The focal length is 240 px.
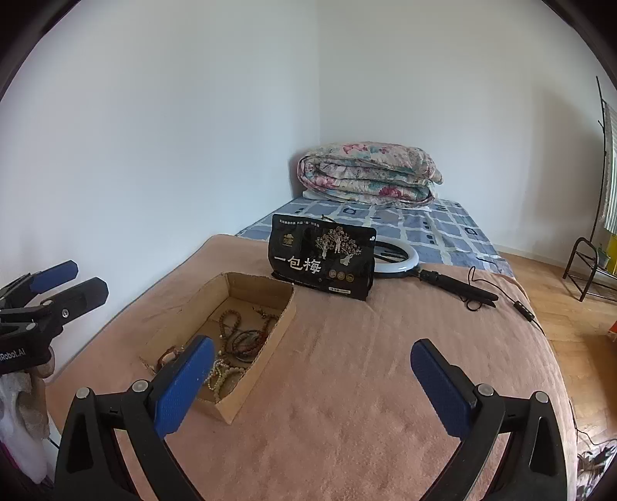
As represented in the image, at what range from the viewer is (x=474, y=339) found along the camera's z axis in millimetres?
360

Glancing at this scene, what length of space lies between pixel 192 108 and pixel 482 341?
0.93 meters

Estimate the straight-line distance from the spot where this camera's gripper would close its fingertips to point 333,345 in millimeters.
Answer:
274

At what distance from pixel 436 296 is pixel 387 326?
0.553ft

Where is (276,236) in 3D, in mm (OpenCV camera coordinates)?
(-76, -70, 532)

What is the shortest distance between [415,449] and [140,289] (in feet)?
2.19

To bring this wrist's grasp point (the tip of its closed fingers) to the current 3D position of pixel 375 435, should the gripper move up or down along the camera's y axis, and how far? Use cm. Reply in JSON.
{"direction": "down", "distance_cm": 17.7}

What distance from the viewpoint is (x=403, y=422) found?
0.25 m

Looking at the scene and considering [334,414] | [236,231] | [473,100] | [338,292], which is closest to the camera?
[334,414]

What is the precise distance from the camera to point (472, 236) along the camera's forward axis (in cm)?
85.5

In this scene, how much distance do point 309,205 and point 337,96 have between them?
91.9 centimetres

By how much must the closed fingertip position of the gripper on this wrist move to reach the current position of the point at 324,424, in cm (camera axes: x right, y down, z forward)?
(1.7, 16.7, 12.9)

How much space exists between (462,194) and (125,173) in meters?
1.81

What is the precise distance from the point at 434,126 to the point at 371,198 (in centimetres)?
77.8

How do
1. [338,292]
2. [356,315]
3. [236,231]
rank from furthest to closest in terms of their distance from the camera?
[236,231] → [338,292] → [356,315]

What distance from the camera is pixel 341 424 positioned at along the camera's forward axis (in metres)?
0.26

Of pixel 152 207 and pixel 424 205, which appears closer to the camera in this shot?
pixel 152 207

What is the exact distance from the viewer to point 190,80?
1.524 ft

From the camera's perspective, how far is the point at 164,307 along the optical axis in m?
0.46

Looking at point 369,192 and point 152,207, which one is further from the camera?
point 369,192

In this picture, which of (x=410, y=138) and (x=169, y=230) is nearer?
(x=169, y=230)

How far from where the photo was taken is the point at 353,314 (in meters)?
0.45

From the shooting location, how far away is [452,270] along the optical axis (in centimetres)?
56.9

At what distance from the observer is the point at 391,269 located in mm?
543

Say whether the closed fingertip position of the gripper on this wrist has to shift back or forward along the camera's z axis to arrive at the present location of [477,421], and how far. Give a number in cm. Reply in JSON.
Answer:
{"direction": "back", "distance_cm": 8.0}

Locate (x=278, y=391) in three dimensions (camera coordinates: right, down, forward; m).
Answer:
(-0.044, 0.178, 0.305)

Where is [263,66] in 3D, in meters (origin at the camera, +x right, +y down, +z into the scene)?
(-0.201, -0.876, 0.739)
